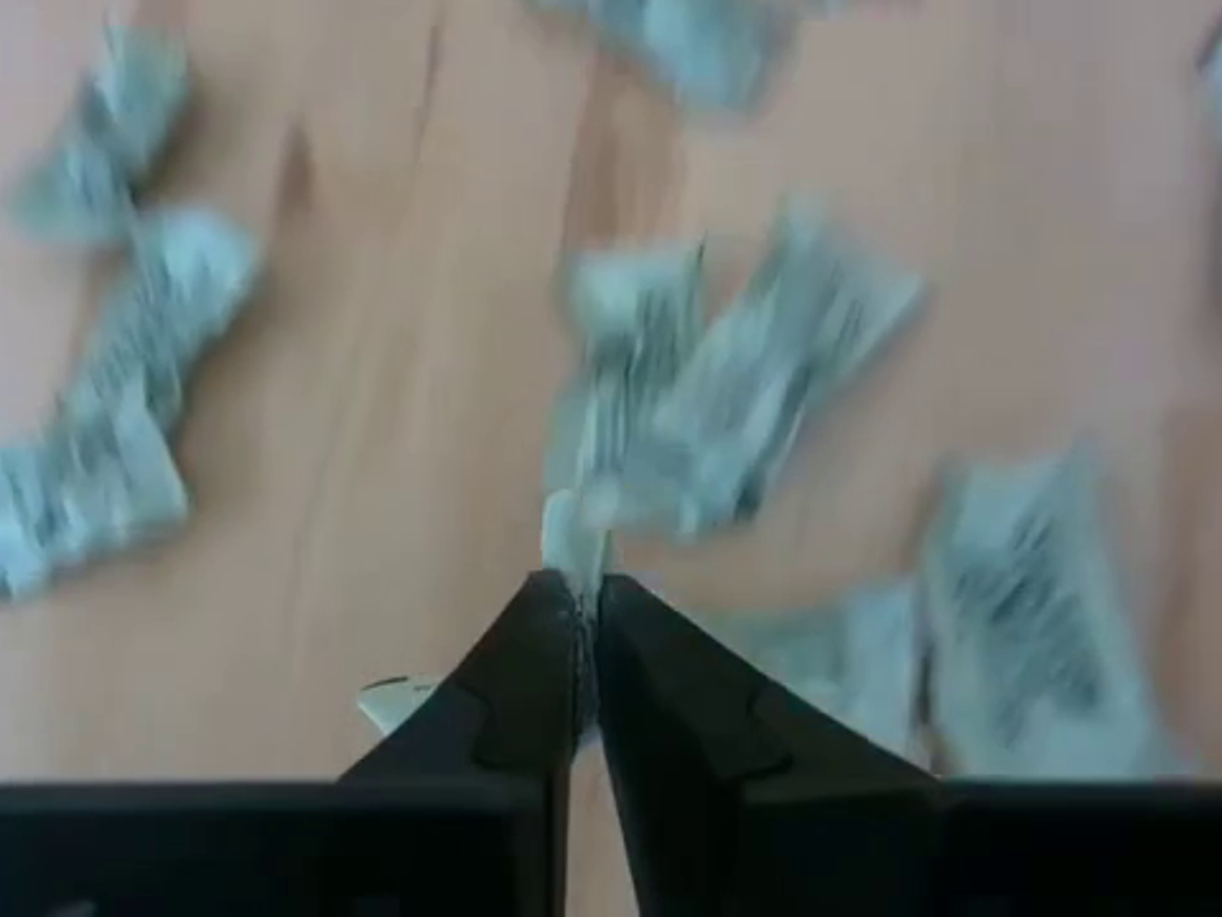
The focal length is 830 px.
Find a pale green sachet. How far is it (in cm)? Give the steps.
Pixel: (1042, 696)
Opposite edges: (934, 638), (1123, 610)
Span in the image = sqrt((1123 - 934)^2 + (638 - 610)^2) = 191 px
Real span: about 3.2 cm
Depth = focal length * real span / span in the image = 830 * 3.2 / 191 = 13.9 cm
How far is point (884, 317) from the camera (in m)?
0.154
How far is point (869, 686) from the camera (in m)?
0.145
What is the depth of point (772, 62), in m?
0.165
